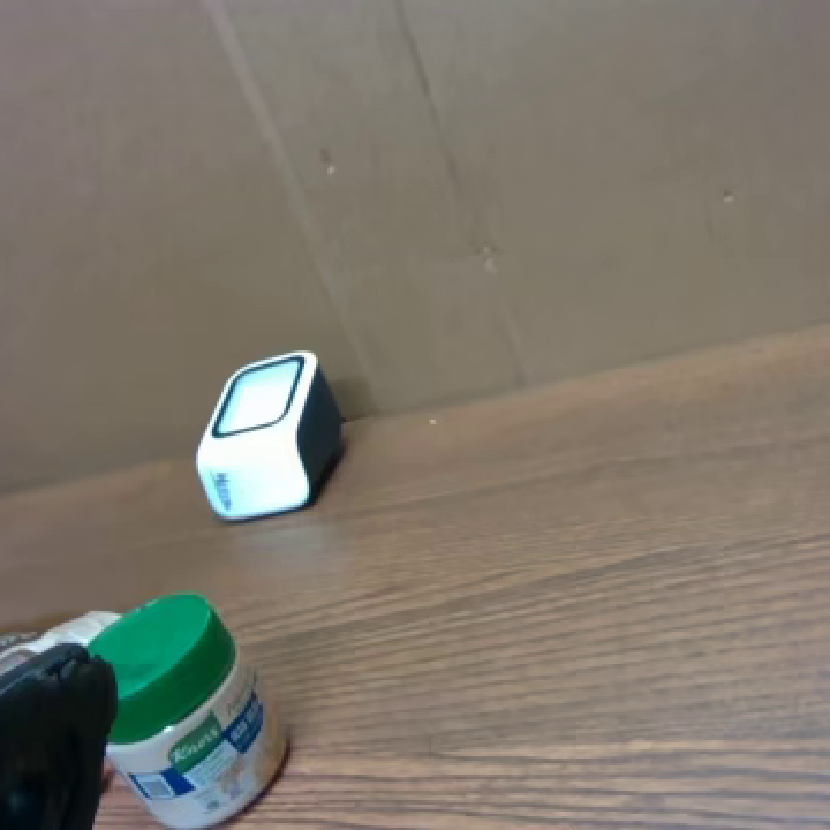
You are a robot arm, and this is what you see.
fingertips to the right of the printed barcode at <151, 782>?

yes

fingertips to the left of the jar at <197, 741>?

no

Picture the gripper moving 9 cm forward the way it points: would its fingertips end up short of the printed barcode at <151, 782>?

yes

Would the fingertips go beyond being level with the jar at <197, 741> if the gripper moved 20 cm the way it points?

yes

